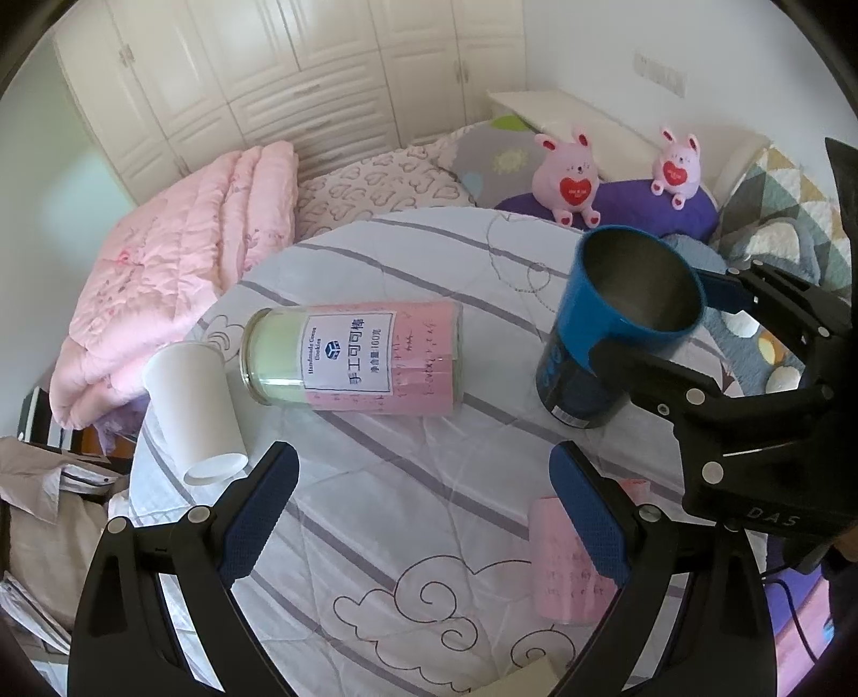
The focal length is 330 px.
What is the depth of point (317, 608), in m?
0.152
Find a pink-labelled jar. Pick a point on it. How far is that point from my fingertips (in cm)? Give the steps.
Where the fingertips would meet: pixel (420, 438), depth ≈ 13.1 cm
Pink-labelled jar: pixel (368, 356), depth ≈ 16.6 cm
Ahead = object depth - fingertip depth = 16.6 - 13.1 = 3.5 cm
Right of the fingertips ≈ -2.7 cm
Down from the fingertips ≈ -3.3 cm
Straight-line distance = sqrt(ahead^2 + right^2 + down^2) = sqrt(3.5^2 + (-2.7)^2 + (-3.3)^2) = 5.5 cm
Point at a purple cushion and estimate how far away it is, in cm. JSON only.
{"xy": [630, 204], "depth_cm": 49.0}
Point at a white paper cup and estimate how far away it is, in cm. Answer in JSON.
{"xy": [186, 376], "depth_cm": 18.2}
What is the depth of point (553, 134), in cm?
87.0
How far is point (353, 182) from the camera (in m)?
1.145
